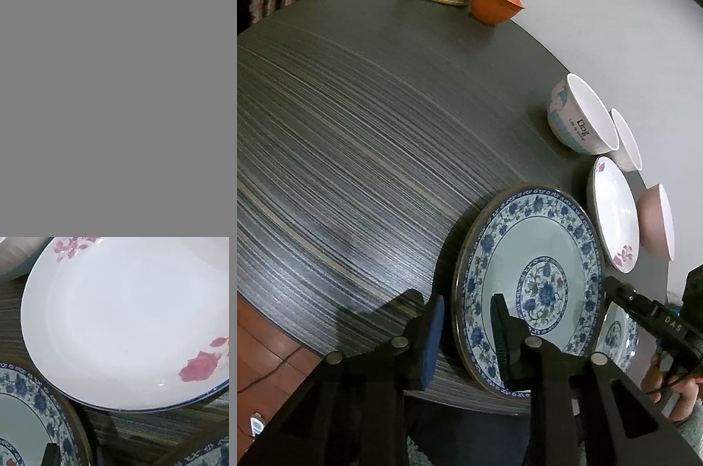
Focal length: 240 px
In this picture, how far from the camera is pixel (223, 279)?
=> Along the camera's viewing axis, pixel (223, 279) is 13.9 centimeters out.
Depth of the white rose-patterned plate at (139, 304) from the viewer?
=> Measured from the camera, the white rose-patterned plate at (139, 304) is 15.7 centimeters away.
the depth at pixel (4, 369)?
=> Seen from the camera, pixel (4, 369) lies at a depth of 16.5 centimeters.
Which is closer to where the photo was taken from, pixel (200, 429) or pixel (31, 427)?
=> Pixel (200, 429) and pixel (31, 427) differ in depth, and the closer of them is pixel (200, 429).
